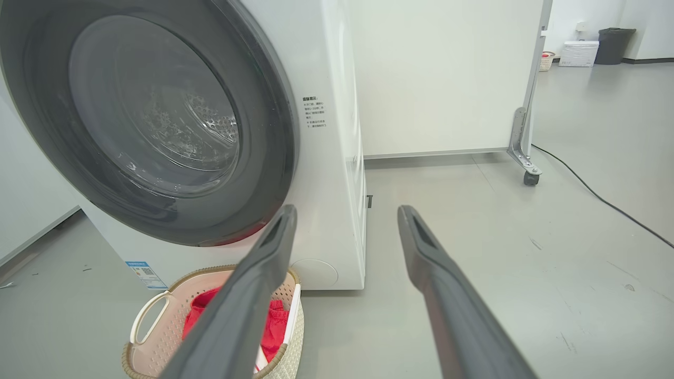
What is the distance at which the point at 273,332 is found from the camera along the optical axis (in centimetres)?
48.6

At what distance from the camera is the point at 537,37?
734 millimetres

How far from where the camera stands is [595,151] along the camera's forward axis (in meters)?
0.973

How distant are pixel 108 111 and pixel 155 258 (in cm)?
32.4

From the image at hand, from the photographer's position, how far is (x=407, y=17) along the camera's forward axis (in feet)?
2.466

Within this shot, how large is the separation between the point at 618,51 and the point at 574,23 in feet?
1.403

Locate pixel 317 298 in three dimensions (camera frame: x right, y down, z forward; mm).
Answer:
(-42, 251, 597)

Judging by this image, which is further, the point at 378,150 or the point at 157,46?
the point at 378,150

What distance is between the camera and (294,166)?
1.247 feet

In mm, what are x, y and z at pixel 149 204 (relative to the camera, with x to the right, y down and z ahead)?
(-339, 27, 467)

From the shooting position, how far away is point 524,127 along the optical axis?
897mm

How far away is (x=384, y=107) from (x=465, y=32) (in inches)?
12.75

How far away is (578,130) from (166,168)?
5.238ft

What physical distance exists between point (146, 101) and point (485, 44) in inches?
35.08

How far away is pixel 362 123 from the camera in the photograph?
97.1cm

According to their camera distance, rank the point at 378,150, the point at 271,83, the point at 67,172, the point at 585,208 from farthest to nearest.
1. the point at 378,150
2. the point at 585,208
3. the point at 67,172
4. the point at 271,83

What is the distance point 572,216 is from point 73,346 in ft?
4.374

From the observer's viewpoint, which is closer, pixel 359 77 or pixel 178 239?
pixel 178 239

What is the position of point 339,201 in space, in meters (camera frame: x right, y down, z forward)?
(0.007, 0.020, 0.440)

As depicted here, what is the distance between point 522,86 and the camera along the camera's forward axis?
0.819 meters

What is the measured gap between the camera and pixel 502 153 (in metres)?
1.060

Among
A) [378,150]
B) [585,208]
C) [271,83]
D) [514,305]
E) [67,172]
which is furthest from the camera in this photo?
[378,150]

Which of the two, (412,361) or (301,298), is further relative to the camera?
(301,298)
